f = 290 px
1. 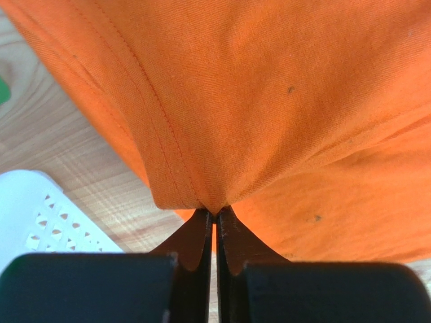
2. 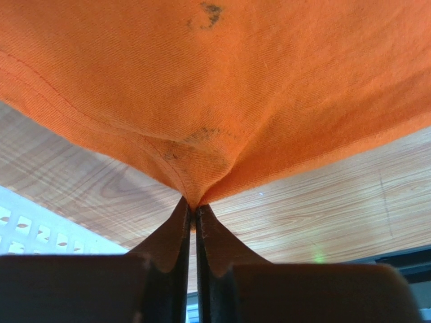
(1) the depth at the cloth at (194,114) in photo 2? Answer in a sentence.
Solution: Seen from the camera, the cloth at (194,114) in photo 2 lies at a depth of 0.106 m.
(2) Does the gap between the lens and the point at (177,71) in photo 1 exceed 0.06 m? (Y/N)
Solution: Y.
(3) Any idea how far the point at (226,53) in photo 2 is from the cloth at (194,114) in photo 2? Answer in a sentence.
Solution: The estimated distance from the cloth at (194,114) in photo 2 to the point at (226,53) in photo 2 is 0.024 m.
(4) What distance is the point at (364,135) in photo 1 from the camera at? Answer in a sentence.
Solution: The point at (364,135) in photo 1 has a depth from the camera of 0.145 m.
